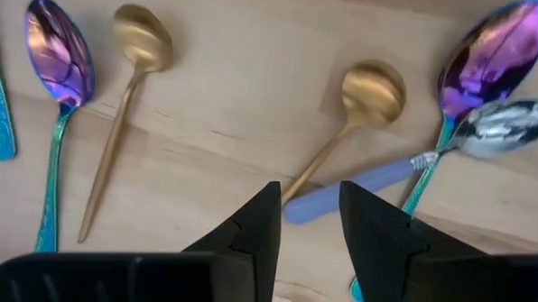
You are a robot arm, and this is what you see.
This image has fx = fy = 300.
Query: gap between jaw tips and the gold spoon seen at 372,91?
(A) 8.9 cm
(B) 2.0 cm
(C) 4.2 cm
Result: A
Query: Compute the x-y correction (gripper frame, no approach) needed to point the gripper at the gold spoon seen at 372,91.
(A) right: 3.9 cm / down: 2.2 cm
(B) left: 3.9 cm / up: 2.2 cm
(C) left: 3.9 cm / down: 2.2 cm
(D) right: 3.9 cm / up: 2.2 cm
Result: D
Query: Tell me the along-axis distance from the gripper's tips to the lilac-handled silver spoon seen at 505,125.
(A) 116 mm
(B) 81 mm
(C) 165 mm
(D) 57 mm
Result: D
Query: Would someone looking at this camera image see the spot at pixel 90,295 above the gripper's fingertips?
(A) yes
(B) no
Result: B
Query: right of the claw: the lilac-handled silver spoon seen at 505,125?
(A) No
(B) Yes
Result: B
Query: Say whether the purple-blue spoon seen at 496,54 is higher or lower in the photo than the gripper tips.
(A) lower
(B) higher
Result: B
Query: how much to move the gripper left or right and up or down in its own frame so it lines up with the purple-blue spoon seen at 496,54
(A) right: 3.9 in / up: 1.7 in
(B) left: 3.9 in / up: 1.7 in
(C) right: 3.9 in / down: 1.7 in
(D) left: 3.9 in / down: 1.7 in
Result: A
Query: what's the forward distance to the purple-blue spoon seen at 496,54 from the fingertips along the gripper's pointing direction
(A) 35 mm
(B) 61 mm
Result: B
